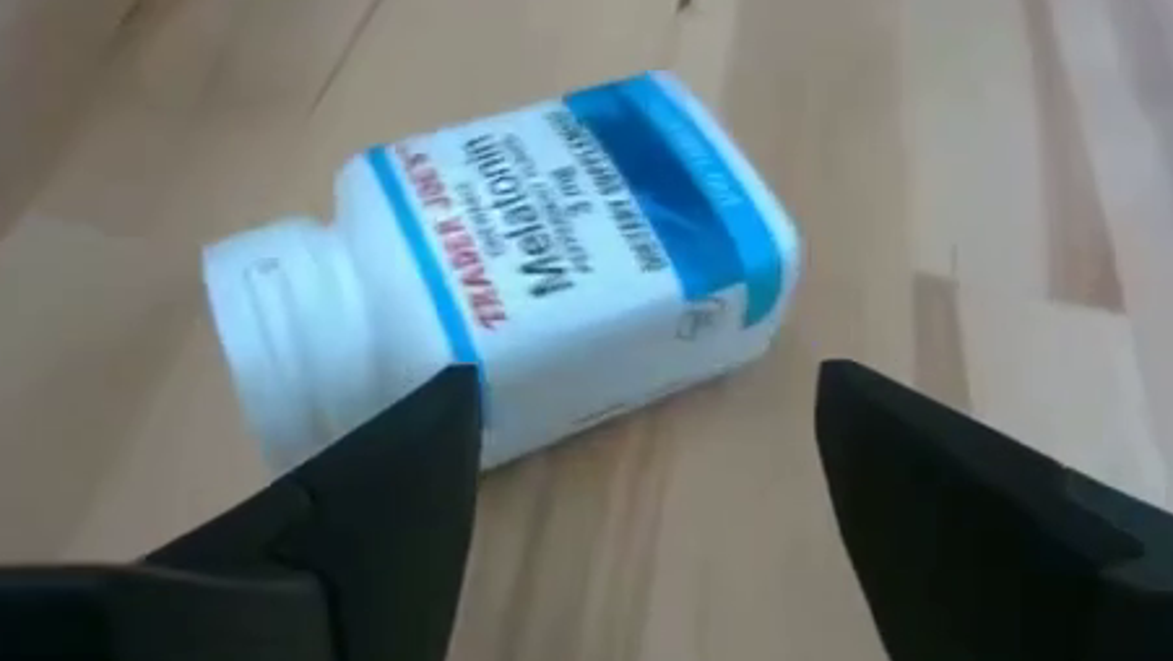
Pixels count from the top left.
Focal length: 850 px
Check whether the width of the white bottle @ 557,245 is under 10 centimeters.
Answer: Yes.
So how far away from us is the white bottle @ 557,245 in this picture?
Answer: 12 centimeters.
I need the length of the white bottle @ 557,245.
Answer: 8 centimeters.
